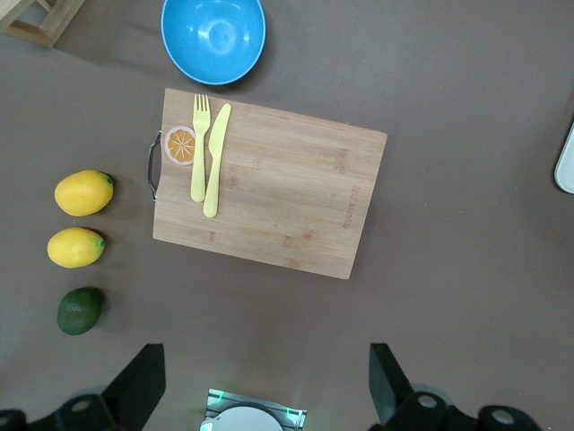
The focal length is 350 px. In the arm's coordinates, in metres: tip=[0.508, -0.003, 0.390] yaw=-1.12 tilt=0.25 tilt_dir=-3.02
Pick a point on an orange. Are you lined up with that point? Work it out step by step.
Orange: pixel (178, 144)
Spot straight below the gripper: (302, 180)
Gap right in the image ≈ -0.185 m
Gap up in the image ≈ 0.058 m
Image right, in the arm's axes = (cos(yaw), sin(yaw)) = (cos(-1.12), sin(-1.12)) = (0.436, -0.900)
Image up, in the arm's axes = (-sin(yaw), cos(yaw)) = (0.900, 0.436)
Move = gap right × image right + gap up × image up = -0.185 × (0.436, -0.900) + 0.058 × (0.900, 0.436) = (-0.028, 0.192) m
Target = tip + move = (0.508, -0.003) + (-0.028, 0.192) = (0.480, 0.189) m
Length of the move = √((-0.028)² + 0.192²) = 0.194 m
Lined up (within 0.02 m)? 0.194 ≥ 0.02, so no
